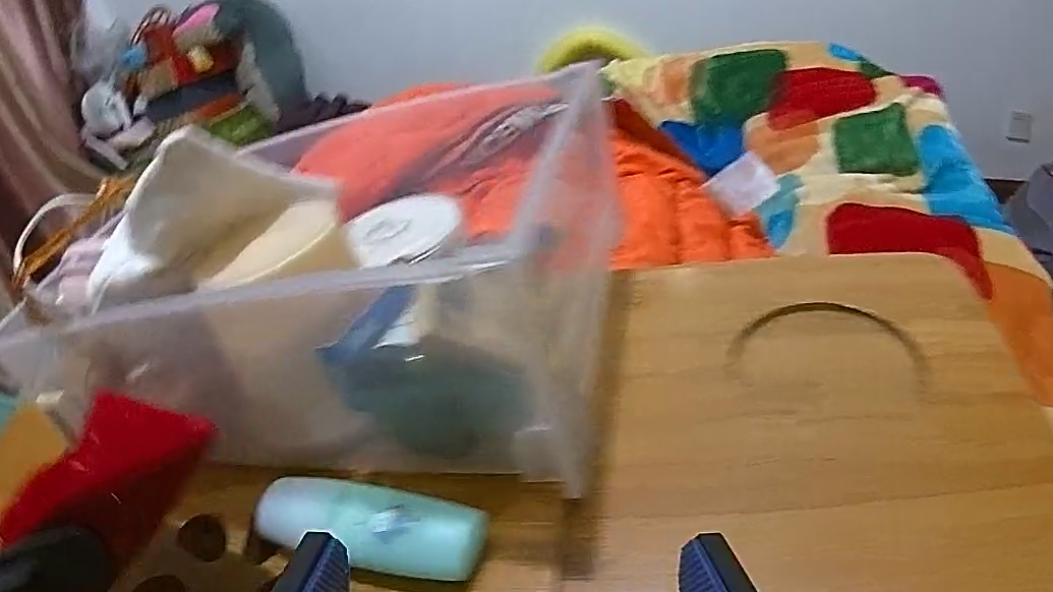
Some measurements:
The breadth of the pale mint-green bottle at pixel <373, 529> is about 0.9 in.
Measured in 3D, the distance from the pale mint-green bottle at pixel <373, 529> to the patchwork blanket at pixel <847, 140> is 25.4 in.
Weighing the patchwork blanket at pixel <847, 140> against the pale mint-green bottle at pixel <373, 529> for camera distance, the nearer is the pale mint-green bottle.
